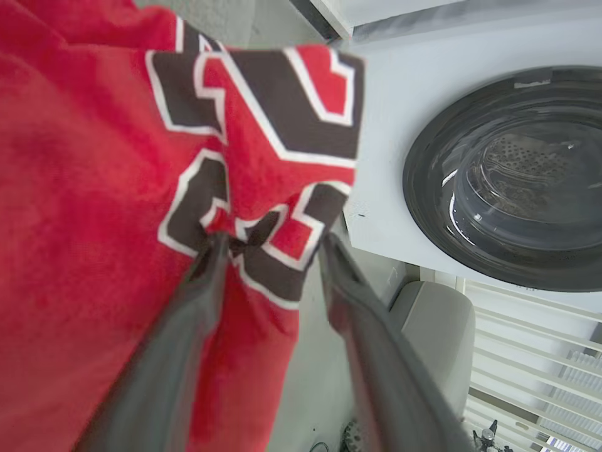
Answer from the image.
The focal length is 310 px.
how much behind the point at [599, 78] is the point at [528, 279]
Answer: approximately 27.2 centimetres
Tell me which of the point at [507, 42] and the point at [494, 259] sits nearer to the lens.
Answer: the point at [507, 42]
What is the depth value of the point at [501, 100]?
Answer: approximately 48.5 centimetres
